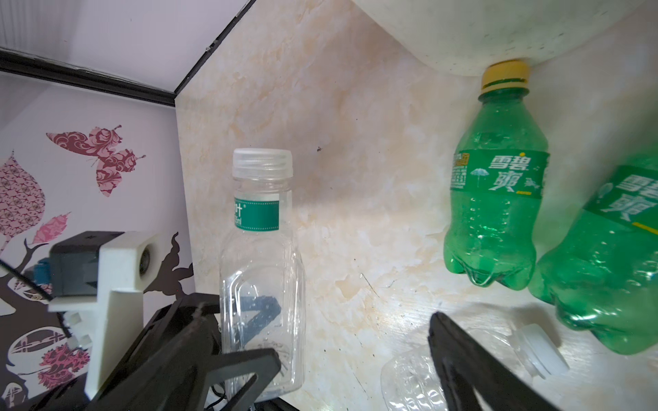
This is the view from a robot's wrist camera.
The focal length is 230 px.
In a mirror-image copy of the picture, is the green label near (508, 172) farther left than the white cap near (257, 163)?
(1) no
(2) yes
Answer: 2
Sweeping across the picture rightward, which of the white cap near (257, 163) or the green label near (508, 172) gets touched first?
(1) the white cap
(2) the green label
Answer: 1
